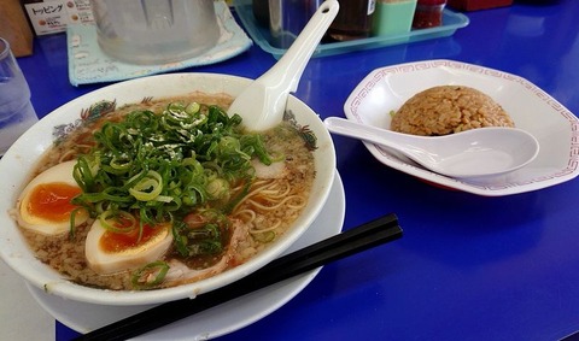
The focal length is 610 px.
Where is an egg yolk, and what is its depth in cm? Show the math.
Pixel: (128, 239)
Edges: (100, 245), (164, 230)
Apparent span = √((164 − 100)² + (245 − 230)²) = 66 px
Physical span ≈ 3.6 cm
Depth = focal length × physical span / apparent span = 610 × 3.6 / 66 = 33.3 cm
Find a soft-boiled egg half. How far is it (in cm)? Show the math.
Pixel: (126, 247)
Edges: (85, 253), (171, 240)
Apparent span = √((171 − 85)² + (253 − 240)²) = 87 px
Physical span ≈ 4.7 cm
Depth = focal length × physical span / apparent span = 610 × 4.7 / 87 = 33.0 cm
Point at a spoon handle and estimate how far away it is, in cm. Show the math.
Pixel: (364, 133)
Edges: (323, 121), (405, 143)
Apparent span = √((405 − 323)² + (143 − 121)²) = 85 px
Physical span ≈ 5.8 cm
Depth = focal length × physical span / apparent span = 610 × 5.8 / 85 = 41.6 cm
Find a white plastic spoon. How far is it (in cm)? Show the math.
Pixel: (451, 148)
Edges: (328, 129), (536, 156)
Apparent span = √((536 − 328)² + (156 − 129)²) = 210 px
Physical span ≈ 14.5 cm
Depth = focal length × physical span / apparent span = 610 × 14.5 / 210 = 42.1 cm
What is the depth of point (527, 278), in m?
0.36
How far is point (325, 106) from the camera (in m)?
0.52
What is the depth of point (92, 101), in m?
0.43
